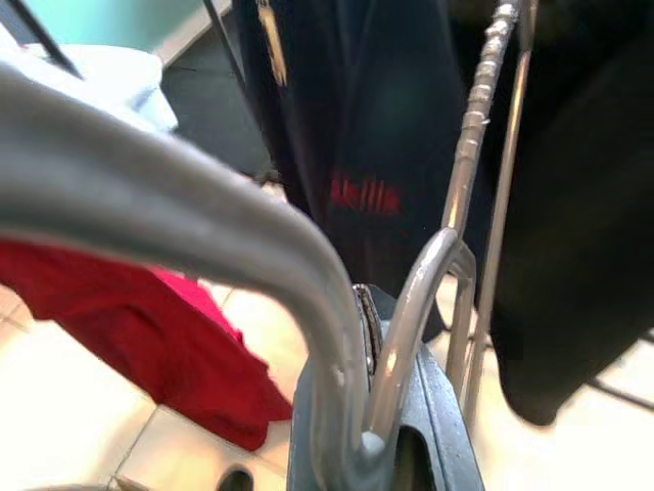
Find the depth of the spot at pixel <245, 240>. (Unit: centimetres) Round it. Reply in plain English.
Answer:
The range from the camera to the spot at pixel <245, 240> is 6 centimeters.
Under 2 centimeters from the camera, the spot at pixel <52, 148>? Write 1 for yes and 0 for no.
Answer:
0
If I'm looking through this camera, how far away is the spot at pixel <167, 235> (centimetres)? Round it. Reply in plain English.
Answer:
In this image, the depth of the spot at pixel <167, 235> is roughly 6 centimeters.
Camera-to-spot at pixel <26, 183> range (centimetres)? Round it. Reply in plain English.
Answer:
The camera sees the spot at pixel <26, 183> at a depth of 5 centimeters.
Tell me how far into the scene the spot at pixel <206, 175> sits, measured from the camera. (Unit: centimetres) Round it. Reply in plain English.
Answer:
The spot at pixel <206, 175> is at a depth of 6 centimeters.
